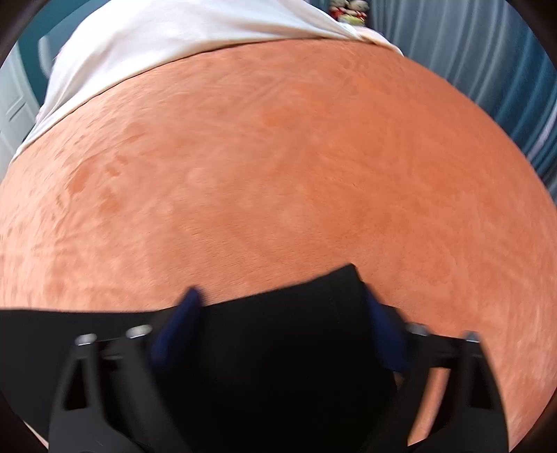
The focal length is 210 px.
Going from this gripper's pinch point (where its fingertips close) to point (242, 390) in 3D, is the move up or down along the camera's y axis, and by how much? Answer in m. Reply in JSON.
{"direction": "down", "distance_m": 0.038}

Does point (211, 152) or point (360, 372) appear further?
point (211, 152)

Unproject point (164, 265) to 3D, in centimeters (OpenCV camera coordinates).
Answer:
(-6.9, 2.4, 11.5)

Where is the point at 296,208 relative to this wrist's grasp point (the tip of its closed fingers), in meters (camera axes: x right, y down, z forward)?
(0.011, -0.048, 0.006)

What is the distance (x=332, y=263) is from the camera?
0.115m

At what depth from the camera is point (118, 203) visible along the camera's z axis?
0.142 m

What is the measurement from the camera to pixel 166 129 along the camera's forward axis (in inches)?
7.59

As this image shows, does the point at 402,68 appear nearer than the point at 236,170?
No

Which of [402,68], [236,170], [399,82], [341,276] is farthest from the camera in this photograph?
[402,68]

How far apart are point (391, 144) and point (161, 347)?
0.735ft

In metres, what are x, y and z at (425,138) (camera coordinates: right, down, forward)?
(0.165, -0.097, 0.182)

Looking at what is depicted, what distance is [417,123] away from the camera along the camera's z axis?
200mm

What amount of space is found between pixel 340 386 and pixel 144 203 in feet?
0.564

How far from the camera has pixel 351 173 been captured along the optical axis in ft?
0.494

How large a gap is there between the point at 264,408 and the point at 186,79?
42.2cm

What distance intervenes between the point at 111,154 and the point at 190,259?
0.601 feet

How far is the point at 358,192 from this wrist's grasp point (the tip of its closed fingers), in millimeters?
83

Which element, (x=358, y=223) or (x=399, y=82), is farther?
(x=399, y=82)

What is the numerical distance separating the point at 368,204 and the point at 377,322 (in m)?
0.084

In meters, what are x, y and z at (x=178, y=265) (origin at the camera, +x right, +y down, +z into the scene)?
(-0.059, 0.023, 0.116)

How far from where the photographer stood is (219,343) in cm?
9.1

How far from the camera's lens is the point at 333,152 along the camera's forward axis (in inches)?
6.40

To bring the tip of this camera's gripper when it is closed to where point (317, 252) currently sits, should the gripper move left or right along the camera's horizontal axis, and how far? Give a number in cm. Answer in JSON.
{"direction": "right", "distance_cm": 2.1}

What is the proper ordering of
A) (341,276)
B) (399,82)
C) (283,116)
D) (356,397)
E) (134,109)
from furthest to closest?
(399,82) → (134,109) → (283,116) → (341,276) → (356,397)

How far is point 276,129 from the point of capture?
0.591 ft

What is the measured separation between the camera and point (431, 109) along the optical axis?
23.0 centimetres

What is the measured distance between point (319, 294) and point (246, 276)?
4.0cm
